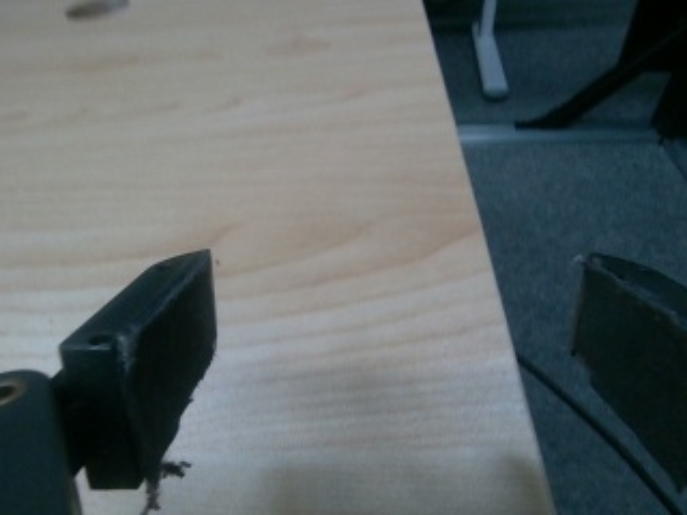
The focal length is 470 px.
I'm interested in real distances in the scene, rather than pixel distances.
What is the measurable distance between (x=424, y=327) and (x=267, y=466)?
2.38 inches

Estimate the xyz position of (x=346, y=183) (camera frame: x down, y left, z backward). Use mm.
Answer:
(-31, -1, -194)

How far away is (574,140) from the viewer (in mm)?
1241

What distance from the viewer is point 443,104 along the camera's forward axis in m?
0.231

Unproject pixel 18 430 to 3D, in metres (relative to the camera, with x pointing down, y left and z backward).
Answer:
(0.020, 0.038, -0.054)

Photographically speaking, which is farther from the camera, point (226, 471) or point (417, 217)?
point (417, 217)

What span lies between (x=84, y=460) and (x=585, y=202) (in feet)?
3.903

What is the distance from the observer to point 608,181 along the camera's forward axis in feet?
3.688

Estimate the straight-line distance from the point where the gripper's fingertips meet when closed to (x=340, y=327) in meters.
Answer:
0.039

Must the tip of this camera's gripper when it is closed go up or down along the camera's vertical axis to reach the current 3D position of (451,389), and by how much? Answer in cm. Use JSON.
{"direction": "down", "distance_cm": 3.1}

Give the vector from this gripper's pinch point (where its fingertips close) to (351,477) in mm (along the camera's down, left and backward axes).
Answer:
(49, 8, -4)

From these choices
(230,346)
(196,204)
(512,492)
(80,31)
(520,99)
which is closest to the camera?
(512,492)

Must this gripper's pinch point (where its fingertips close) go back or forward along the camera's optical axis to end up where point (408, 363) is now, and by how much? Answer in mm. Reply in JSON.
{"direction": "forward", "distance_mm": 24}

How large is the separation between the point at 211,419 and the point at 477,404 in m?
0.073

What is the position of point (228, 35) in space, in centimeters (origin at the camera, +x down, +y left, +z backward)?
(-14.7, 7.6, -30.9)

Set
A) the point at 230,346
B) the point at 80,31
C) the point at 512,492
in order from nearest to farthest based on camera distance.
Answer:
the point at 512,492, the point at 230,346, the point at 80,31

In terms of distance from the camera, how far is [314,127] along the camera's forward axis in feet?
0.739

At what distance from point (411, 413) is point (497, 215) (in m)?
1.015

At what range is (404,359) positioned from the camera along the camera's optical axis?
0.138 metres

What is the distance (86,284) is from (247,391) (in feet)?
0.253

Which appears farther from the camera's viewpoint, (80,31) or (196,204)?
(80,31)

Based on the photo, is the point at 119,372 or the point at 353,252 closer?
the point at 119,372

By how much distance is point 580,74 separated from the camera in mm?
1406

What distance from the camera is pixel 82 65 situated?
294mm

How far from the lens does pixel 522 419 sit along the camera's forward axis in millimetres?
123

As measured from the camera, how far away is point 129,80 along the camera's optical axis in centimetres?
27.3

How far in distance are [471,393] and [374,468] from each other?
0.034m
